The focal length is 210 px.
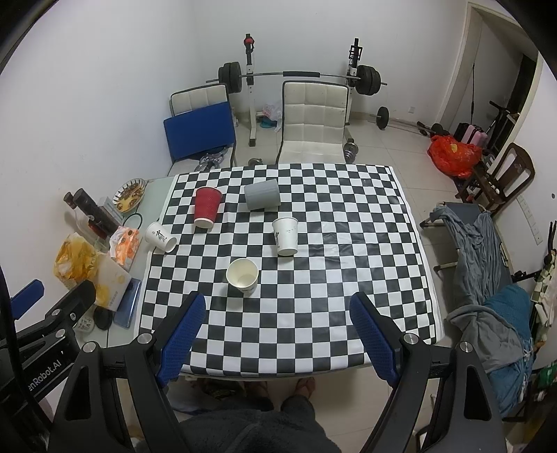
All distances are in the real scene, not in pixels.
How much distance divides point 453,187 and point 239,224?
2502 mm

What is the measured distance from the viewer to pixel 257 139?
2.14 m

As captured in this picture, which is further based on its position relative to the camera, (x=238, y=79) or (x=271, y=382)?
(x=238, y=79)

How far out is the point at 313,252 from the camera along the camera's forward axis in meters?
0.63

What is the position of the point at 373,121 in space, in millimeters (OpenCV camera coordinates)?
(1313, -1573, 2410)

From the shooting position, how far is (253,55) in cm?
158.3

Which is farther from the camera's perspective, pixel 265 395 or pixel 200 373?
pixel 265 395

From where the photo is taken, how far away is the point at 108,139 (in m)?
0.66

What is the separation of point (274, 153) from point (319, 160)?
2.694ft

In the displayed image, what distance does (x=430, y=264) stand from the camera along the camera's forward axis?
1.39 metres

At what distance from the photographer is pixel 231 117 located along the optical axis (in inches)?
49.79

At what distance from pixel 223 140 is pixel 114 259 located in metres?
1.10

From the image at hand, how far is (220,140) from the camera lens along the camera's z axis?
1340 millimetres

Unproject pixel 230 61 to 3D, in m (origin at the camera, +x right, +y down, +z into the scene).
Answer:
(-0.485, -1.812, 1.630)

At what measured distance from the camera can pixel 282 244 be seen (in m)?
0.59

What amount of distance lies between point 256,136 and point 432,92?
8.280ft

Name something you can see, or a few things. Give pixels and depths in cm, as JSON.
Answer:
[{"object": "black-and-white checkered cloth", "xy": [313, 331], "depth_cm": 51.7}, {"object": "white paper cup", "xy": [242, 276], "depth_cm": 51.4}, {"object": "grey cup", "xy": [262, 194], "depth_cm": 65.2}, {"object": "rack", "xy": [250, 99], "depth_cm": 193.0}, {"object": "white printed cup", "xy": [285, 236], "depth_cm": 59.0}, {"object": "red cup", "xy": [206, 207], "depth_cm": 64.3}]

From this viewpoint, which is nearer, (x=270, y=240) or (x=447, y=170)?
(x=270, y=240)
